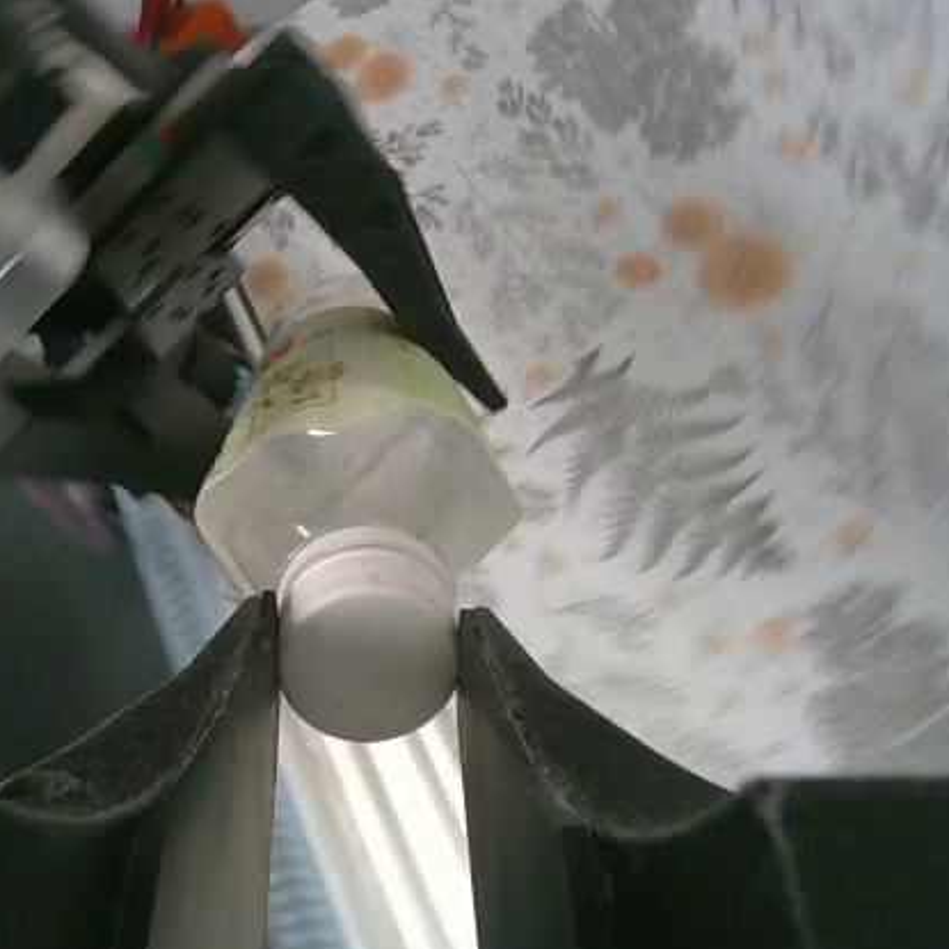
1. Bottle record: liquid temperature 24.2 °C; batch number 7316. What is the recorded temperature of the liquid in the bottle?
The recorded temperature of the liquid is 24.2 °C.
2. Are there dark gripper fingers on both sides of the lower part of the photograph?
Yes, there are.
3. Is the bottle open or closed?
Closed
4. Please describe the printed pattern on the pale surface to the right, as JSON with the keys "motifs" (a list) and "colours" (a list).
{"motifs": ["fern-like leaves", "round spots"], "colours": ["grey", "orange"]}
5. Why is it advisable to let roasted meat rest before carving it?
Resting allows the juices to redistribute, so that less liquid is lost when the meat is carved.
